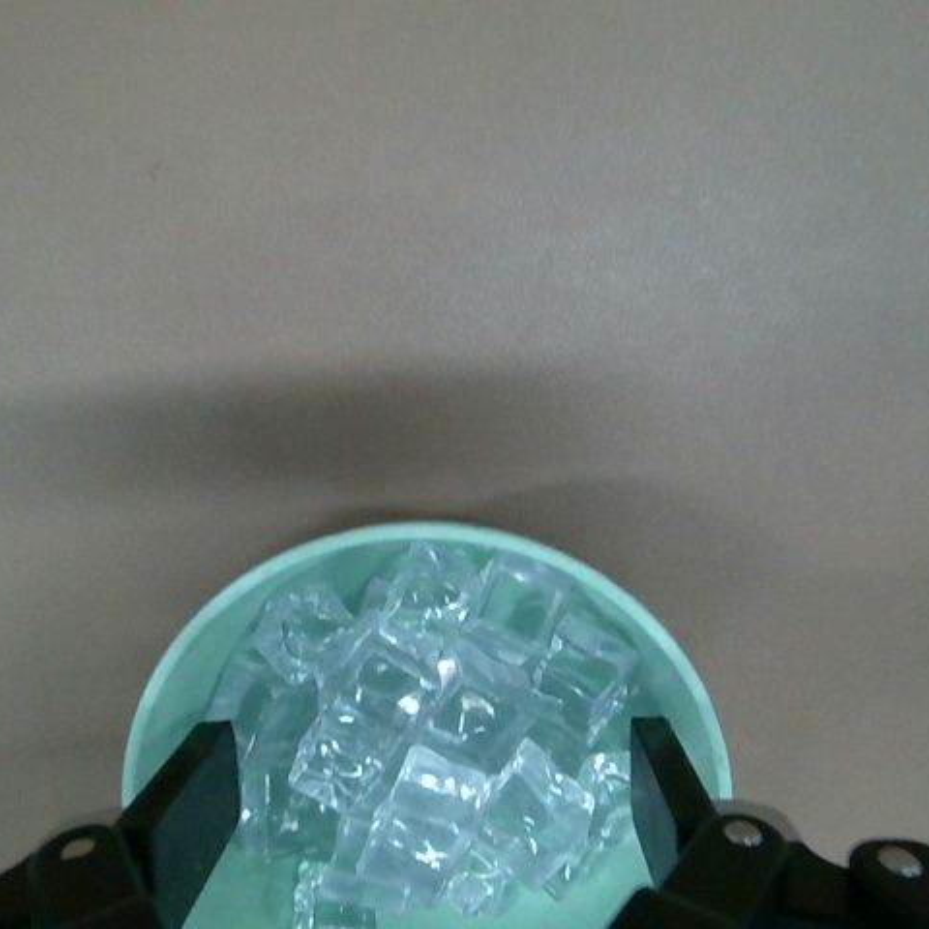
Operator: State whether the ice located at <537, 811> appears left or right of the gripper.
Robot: Right
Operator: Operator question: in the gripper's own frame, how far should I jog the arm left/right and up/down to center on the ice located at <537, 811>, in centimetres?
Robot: Right 2.5 cm and down 3.3 cm
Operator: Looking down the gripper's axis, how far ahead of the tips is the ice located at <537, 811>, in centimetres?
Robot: 2.6 cm
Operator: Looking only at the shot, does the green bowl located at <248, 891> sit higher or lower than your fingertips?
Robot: Lower
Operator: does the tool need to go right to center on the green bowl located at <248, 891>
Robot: No
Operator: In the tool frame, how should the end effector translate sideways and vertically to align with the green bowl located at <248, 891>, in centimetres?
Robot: Left 4.8 cm and down 5.0 cm
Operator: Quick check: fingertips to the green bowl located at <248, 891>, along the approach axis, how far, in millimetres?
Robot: 18 mm
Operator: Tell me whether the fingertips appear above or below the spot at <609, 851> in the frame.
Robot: Above
